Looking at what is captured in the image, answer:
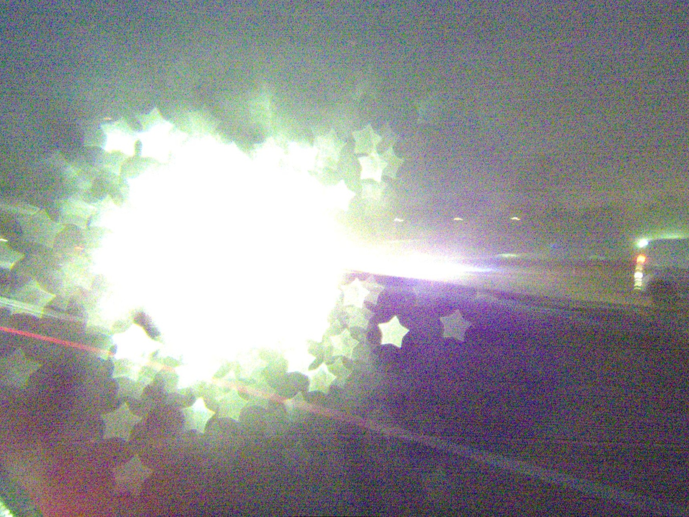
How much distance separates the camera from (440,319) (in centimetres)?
855

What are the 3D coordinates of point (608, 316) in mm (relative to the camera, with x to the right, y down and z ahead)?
(4388, 926, 7244)

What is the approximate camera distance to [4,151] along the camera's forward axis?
43737mm

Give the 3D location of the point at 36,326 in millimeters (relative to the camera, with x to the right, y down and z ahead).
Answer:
(-6554, 1414, 9001)

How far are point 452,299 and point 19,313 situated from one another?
10.9 meters

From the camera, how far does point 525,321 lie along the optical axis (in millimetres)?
8714

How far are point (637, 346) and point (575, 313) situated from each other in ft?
3.85

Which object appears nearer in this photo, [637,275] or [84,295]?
[637,275]

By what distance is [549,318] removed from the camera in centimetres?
856

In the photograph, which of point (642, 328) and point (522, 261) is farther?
point (522, 261)

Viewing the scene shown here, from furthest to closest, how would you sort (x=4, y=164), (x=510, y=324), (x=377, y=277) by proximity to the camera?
1. (x=4, y=164)
2. (x=377, y=277)
3. (x=510, y=324)

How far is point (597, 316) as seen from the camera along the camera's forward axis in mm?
7142

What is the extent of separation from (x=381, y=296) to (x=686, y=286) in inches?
311

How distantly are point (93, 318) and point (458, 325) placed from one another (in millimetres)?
8004

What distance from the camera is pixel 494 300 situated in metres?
9.82

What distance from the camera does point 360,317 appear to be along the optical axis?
8.98m

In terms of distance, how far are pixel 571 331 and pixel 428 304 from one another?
3.99 metres

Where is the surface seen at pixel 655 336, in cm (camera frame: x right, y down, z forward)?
(454, 111, 638)

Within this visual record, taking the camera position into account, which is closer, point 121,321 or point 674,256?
point 121,321

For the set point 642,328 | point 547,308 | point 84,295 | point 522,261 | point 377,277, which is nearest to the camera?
point 642,328

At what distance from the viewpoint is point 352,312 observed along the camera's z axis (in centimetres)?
967

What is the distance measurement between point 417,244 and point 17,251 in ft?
169

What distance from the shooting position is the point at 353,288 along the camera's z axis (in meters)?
16.3
